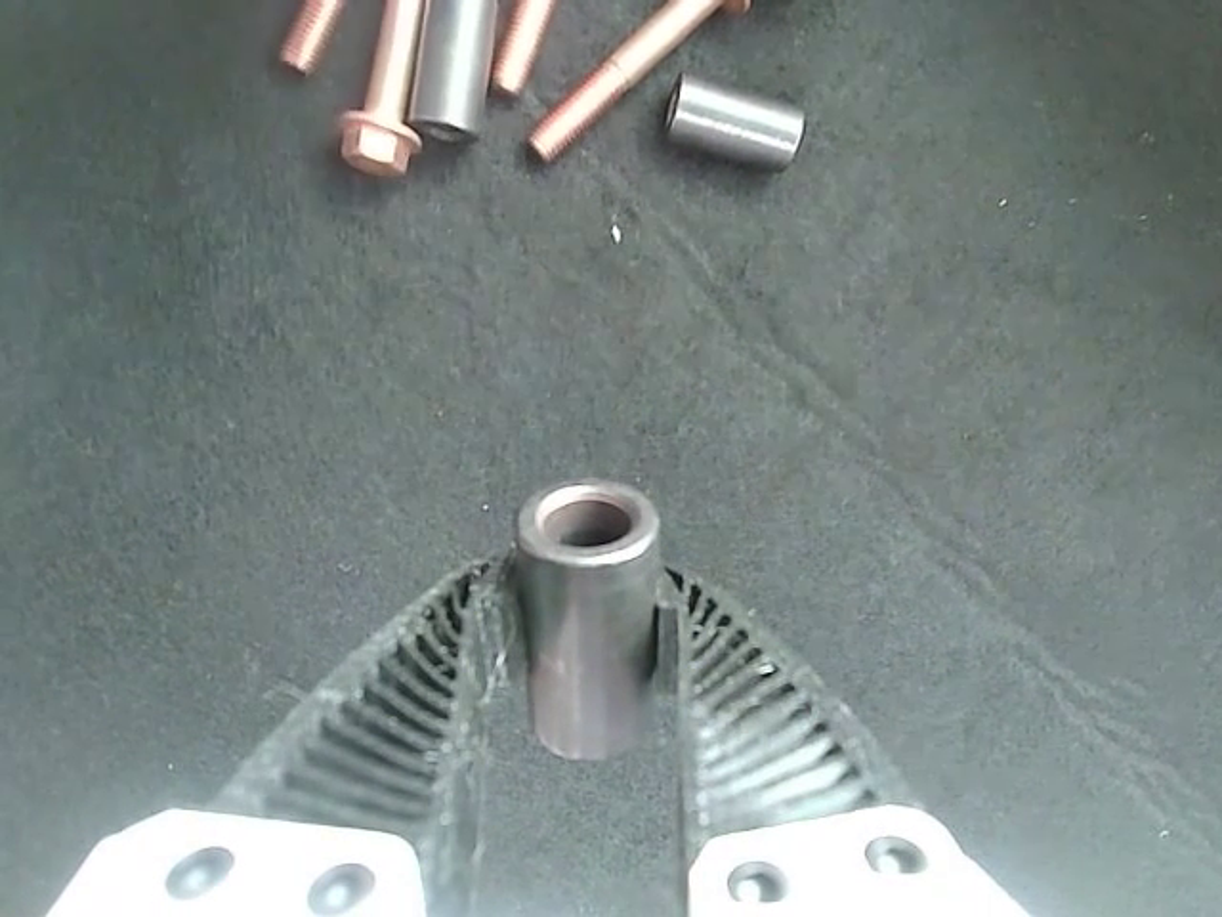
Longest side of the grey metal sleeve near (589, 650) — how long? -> Roughly 1.6 inches
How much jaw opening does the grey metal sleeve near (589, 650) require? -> Roughly 0.8 inches
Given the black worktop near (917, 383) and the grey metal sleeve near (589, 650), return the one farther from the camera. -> The black worktop
